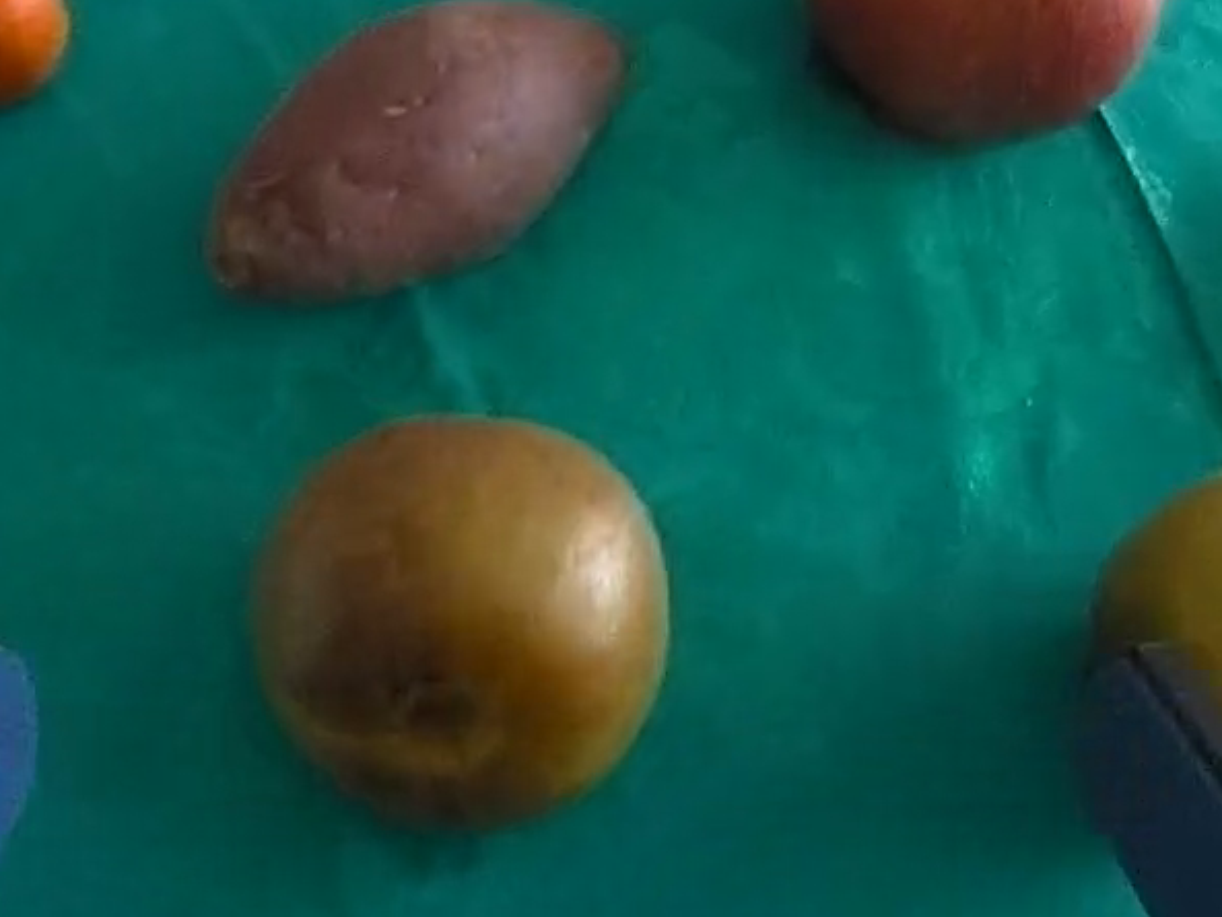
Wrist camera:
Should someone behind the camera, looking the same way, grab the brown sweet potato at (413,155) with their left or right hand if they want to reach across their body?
right
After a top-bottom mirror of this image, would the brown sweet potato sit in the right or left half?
left
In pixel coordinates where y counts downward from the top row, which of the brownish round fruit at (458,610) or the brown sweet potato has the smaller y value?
the brown sweet potato
